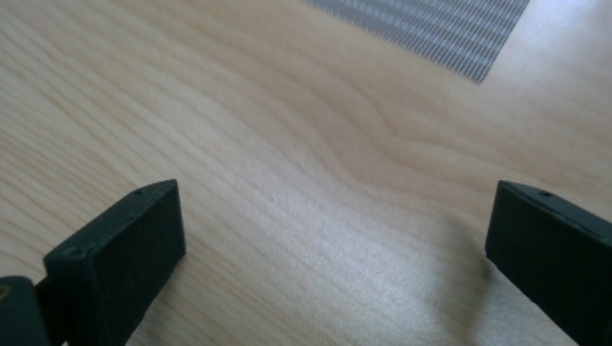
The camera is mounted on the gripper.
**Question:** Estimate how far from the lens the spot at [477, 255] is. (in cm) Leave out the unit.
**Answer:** 10.0

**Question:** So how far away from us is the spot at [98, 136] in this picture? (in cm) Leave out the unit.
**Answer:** 11.6

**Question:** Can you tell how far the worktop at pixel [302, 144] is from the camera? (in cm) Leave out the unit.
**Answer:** 11.7

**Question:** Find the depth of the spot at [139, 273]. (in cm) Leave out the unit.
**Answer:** 6.6

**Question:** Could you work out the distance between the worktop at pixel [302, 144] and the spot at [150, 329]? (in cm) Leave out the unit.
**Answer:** 7.5

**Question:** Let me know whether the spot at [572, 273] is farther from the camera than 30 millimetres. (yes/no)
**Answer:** Yes

